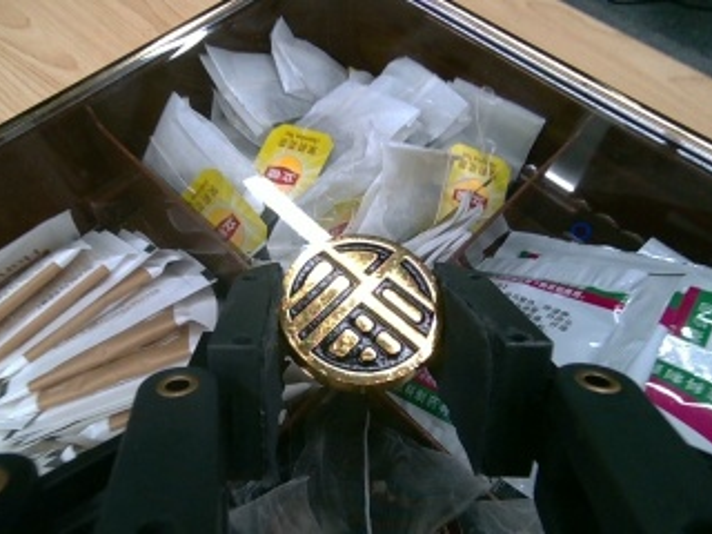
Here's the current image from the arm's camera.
Query: Estimate how far from the lens the round black-and-gold knob at (359, 310) is. I need it in centimeters.
Result: 9.2 centimetres
Query: dist the surface at (461, 392) to the surface at (317, 443) (centimeters)?
Result: 4.7 centimetres
Query: Check: the surface at (125, 290) nearer than 22 centimetres to camera? Answer yes or no.
Result: yes
Query: please estimate depth for the surface at (483, 32)
I need it in centimeters.
Result: 18.5 centimetres
Query: Give me the depth of the surface at (455, 501). I need it in centimeters.
Result: 11.0 centimetres
Query: need distance the surface at (483, 32) to the round black-and-gold knob at (359, 310)
I need it in centimeters.
Result: 14.2 centimetres
